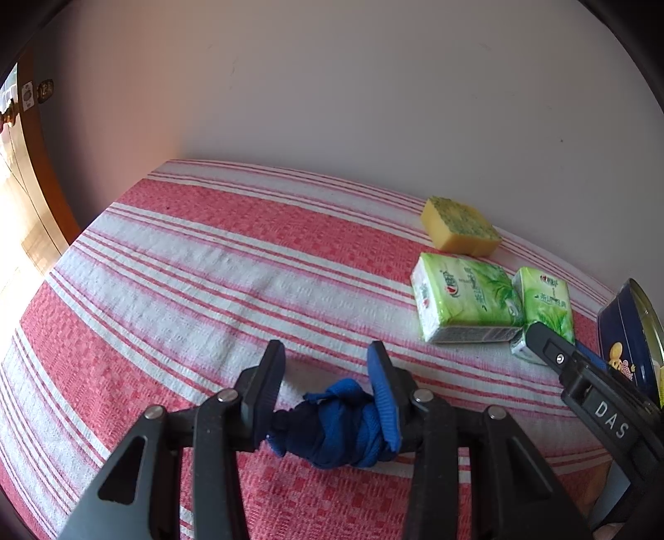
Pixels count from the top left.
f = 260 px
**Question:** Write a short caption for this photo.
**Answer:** Gripper over a striped tablecloth

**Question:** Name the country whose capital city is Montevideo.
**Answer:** Uruguay

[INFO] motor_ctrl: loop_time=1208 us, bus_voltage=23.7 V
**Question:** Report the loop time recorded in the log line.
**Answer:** The recorded loop time is 1208 us.

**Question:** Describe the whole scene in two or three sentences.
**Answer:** A dark robotic gripper reaches over a table covered with a red-and-white striped cloth, with a bundled blue cloth between its fingers. Two green-and-white packages, a yellow sponge-like block and a dark blue tin sit toward the right. A plain pale wall is behind the table, and part of a wooden door or frame shows at the left.

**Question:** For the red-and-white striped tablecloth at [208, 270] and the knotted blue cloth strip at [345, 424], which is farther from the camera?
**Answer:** the red-and-white striped tablecloth

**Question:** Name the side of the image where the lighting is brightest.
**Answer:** The left side

